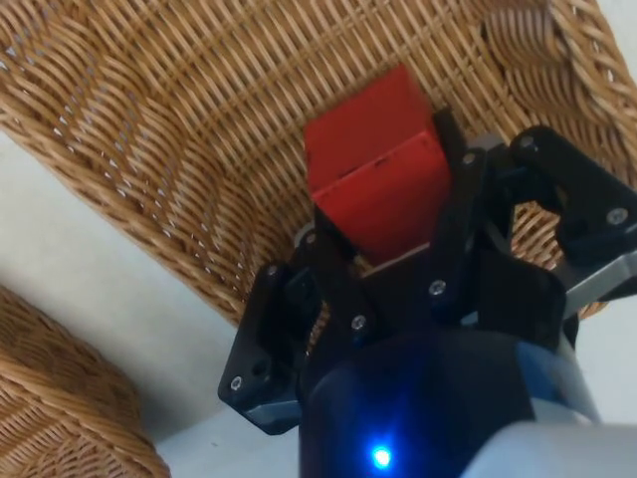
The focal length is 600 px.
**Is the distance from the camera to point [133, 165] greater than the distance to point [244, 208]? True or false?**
false

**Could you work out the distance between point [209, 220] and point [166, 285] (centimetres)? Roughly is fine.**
9 centimeters

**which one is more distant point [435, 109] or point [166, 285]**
point [166, 285]

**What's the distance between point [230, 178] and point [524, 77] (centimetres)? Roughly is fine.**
14 centimeters

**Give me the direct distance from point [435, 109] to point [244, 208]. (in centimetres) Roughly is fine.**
10 centimeters

